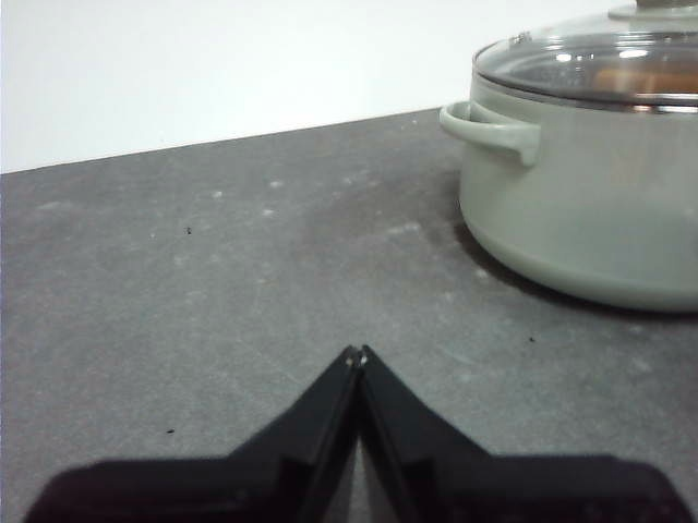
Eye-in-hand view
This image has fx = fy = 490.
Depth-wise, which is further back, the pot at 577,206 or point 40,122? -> Point 40,122.
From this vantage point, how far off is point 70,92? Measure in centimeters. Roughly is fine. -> Roughly 65 centimeters.
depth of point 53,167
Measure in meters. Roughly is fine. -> Roughly 0.67 meters.
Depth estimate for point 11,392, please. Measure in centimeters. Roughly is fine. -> Roughly 31 centimeters.
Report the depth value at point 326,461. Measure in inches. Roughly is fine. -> Roughly 3 inches.
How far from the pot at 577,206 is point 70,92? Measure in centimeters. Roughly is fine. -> Roughly 65 centimeters.
